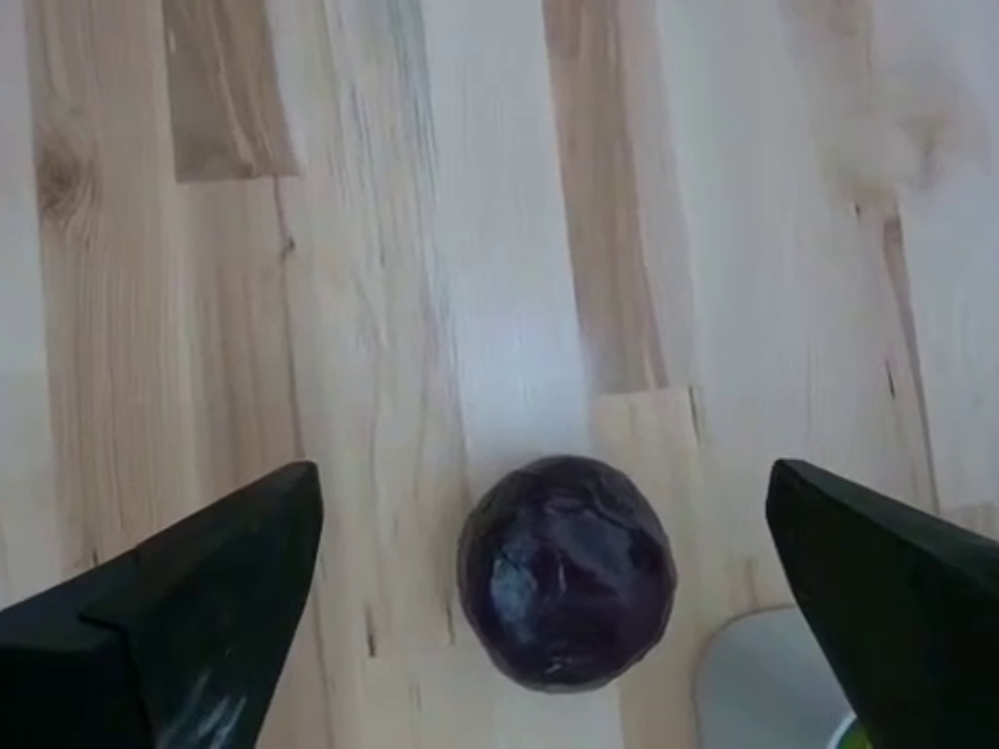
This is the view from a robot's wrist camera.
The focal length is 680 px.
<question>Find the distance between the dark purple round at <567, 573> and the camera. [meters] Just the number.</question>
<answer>0.177</answer>
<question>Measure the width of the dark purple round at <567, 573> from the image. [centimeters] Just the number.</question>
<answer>6.0</answer>
